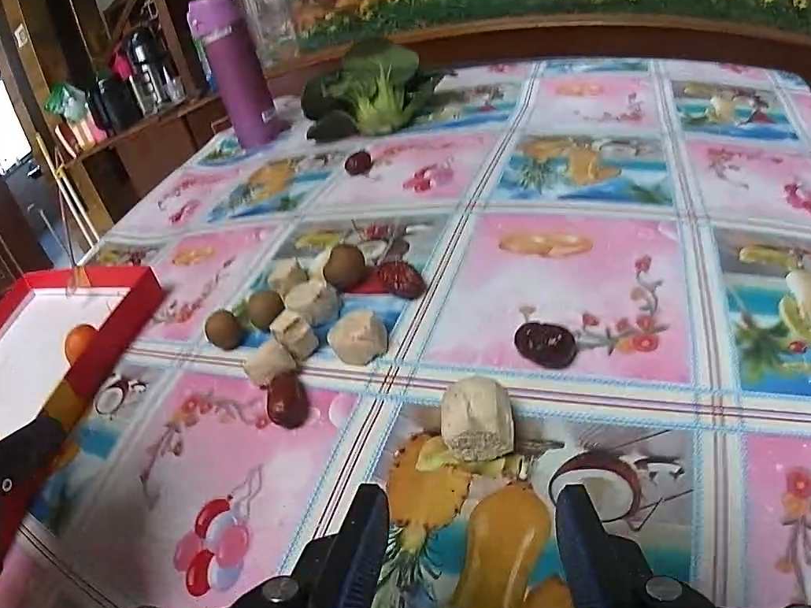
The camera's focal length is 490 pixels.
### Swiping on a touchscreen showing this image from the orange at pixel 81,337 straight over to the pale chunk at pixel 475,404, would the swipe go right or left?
right

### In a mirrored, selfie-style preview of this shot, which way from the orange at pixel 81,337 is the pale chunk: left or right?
left

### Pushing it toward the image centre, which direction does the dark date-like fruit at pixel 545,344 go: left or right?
left

